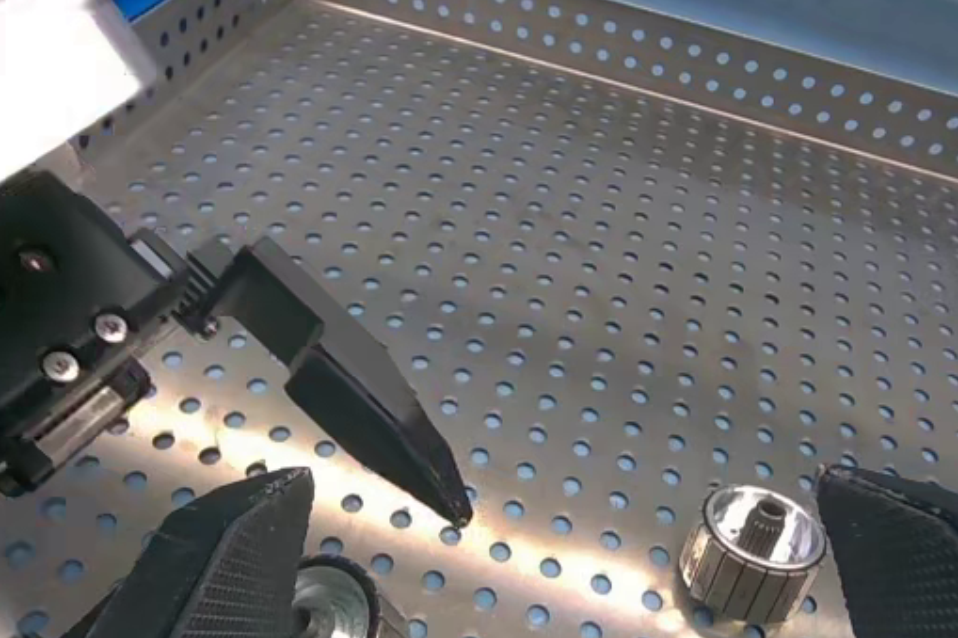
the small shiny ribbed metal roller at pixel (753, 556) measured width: 1.5 in
